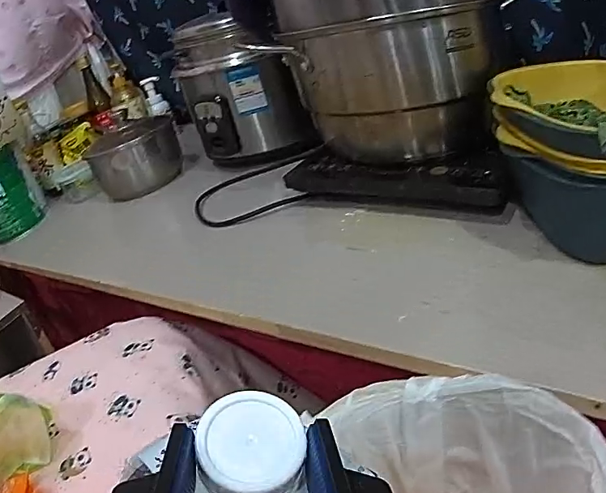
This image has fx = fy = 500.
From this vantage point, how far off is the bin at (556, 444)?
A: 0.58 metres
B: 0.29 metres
B
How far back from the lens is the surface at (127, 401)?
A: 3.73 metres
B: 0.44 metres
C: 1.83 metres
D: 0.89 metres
B
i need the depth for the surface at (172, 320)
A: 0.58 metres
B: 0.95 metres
A
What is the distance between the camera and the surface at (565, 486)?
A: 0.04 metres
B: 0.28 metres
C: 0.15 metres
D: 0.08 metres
B
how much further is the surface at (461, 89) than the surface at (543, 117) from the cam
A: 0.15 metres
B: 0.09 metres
A
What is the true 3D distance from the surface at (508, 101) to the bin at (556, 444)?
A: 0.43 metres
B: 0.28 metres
B
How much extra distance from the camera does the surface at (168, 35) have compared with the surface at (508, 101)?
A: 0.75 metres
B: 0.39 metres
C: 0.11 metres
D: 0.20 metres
A
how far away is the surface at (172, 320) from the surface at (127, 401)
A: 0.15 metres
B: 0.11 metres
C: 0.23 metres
A
